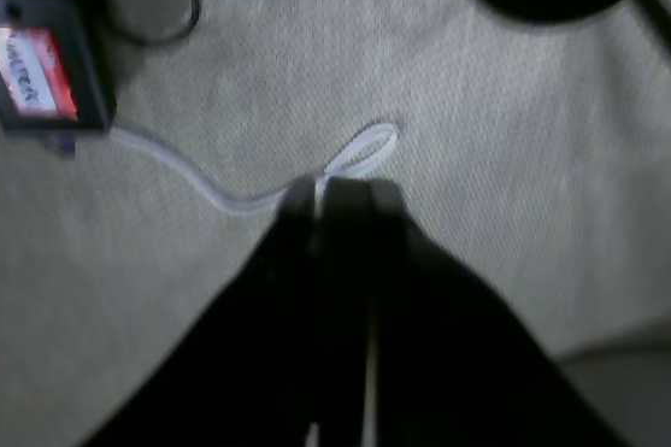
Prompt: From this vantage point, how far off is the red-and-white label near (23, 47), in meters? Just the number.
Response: 0.512

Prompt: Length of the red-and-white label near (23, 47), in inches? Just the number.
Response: 2.9

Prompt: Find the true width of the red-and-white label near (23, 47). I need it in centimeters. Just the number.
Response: 5.1

